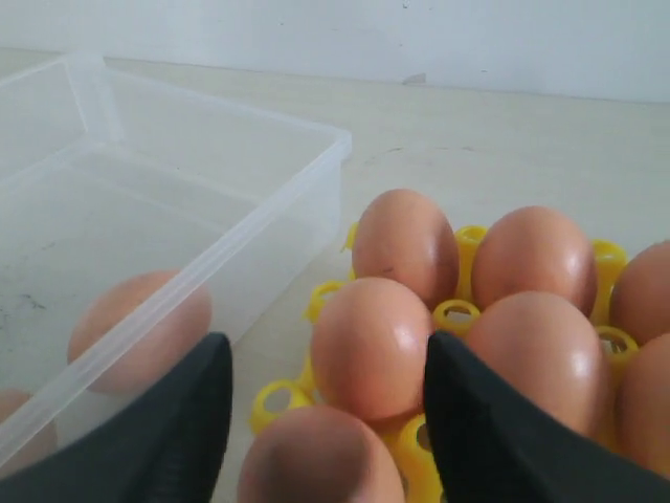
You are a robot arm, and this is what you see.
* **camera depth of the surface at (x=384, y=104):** 45 centimetres
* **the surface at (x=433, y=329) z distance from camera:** 17 centimetres
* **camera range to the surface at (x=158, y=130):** 37 centimetres
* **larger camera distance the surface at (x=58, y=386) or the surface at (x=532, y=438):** The surface at (x=58, y=386)
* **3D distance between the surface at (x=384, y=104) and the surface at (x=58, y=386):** 36 centimetres
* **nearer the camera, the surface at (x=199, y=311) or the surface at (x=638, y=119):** The surface at (x=199, y=311)
